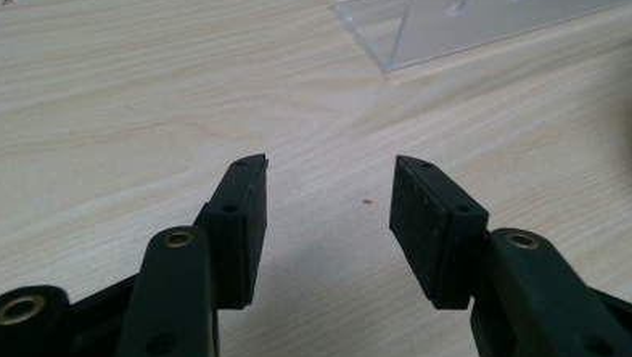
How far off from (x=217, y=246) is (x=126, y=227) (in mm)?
69

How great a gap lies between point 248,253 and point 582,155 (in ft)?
0.546

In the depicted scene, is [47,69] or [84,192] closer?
[84,192]

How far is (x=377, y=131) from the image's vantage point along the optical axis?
16.2 centimetres

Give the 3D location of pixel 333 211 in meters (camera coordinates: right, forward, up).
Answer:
(0.007, 0.138, -0.013)

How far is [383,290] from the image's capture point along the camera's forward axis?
124 mm

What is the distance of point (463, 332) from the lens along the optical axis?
11.8 centimetres

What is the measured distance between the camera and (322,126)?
16.0 cm

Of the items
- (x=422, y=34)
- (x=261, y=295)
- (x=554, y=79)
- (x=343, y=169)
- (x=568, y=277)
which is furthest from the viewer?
(x=554, y=79)

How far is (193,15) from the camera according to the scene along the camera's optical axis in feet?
0.637

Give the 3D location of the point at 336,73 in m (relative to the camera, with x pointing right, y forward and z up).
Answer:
(0.011, 0.179, 0.054)

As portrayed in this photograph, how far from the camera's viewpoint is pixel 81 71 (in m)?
0.165

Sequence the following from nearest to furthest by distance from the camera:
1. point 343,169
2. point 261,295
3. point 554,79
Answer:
1. point 261,295
2. point 343,169
3. point 554,79

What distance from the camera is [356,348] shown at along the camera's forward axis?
0.112 meters

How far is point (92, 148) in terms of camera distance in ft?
0.468

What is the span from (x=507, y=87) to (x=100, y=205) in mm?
199

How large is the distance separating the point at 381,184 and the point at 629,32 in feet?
0.661

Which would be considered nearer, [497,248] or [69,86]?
[497,248]

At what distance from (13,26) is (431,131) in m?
0.218

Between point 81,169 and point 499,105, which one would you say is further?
point 499,105

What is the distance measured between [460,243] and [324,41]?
14.8cm

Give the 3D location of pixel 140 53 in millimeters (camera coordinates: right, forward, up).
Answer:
(-89, 175, 63)

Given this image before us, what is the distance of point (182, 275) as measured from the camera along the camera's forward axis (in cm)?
6.1
